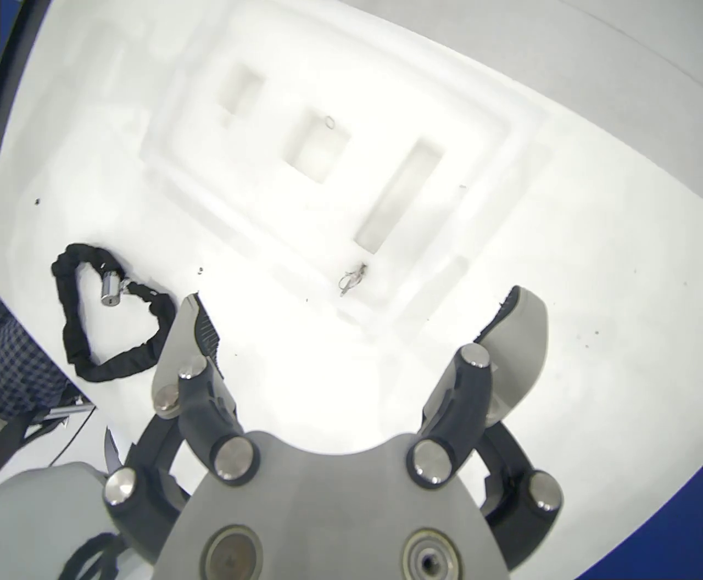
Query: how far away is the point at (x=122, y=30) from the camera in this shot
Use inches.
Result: The camera sees the point at (x=122, y=30) at a depth of 11.6 in.
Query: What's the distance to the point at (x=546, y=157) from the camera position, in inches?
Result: As far as I can tell, the point at (x=546, y=157) is 8.2 in from the camera.
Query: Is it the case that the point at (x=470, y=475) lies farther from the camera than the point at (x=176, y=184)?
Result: No.
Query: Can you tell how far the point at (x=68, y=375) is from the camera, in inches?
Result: The distance between the lens and the point at (x=68, y=375) is 15.1 in.
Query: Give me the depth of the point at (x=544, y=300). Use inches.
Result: As far as I can tell, the point at (x=544, y=300) is 8.8 in from the camera.
